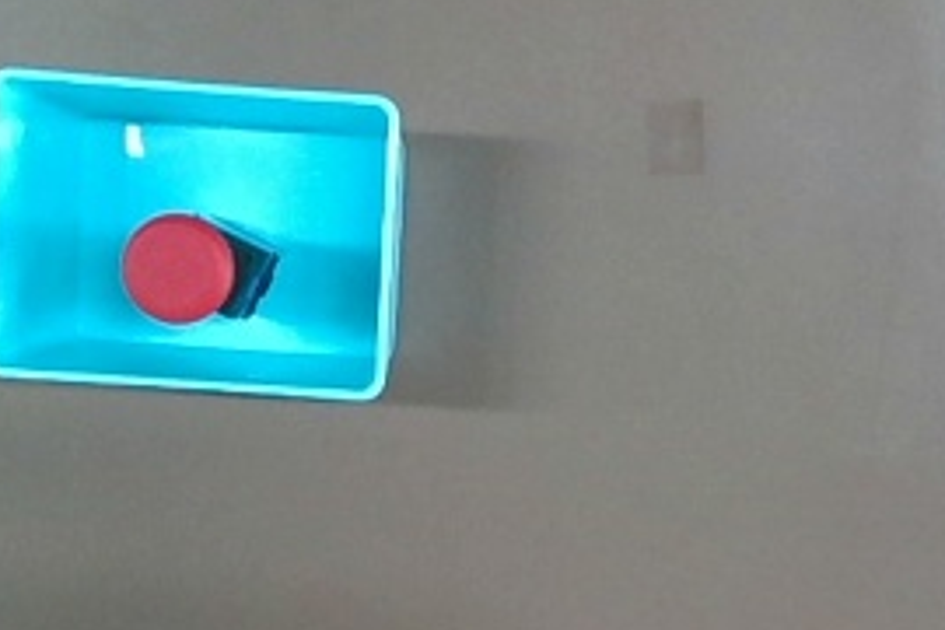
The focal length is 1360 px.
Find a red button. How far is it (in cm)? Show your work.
Location: (180, 264)
Opposite edges: (124, 269), (232, 269)
Apparent span = 232 - 124 = 108 px
Physical span: about 3.7 cm
Depth = focal length * physical span / apparent span = 1360 * 3.7 / 108 = 46.6 cm
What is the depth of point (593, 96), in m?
0.550
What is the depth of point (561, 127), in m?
0.551
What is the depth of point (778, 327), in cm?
56.2
